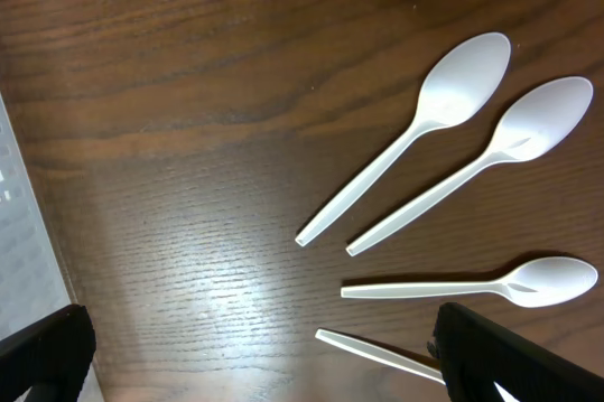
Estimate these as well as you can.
(1) Would the gripper still be short of the white spoon at (463, 80) after advancing 30 centimetres in the direction it points?
1: No 2: Yes
Solution: 1
(2) How much more must the gripper move forward for its fingers to be level with the pale utensil at (549, 280)?
1: 22.8 centimetres 2: 42.0 centimetres 3: 77.4 centimetres 4: 12.3 centimetres
Solution: 4
(3) Report the horizontal and vertical correction that brings the gripper in line with the white spoon at (463, 80).
1: 11.6 centimetres right, 4.8 centimetres down 2: 11.6 centimetres left, 4.8 centimetres up 3: 11.6 centimetres left, 4.8 centimetres down 4: 11.6 centimetres right, 4.8 centimetres up
Solution: 4
(4) Check whether the pale utensil at (549, 280) lies right of the TCP.
1: Yes 2: No
Solution: 1
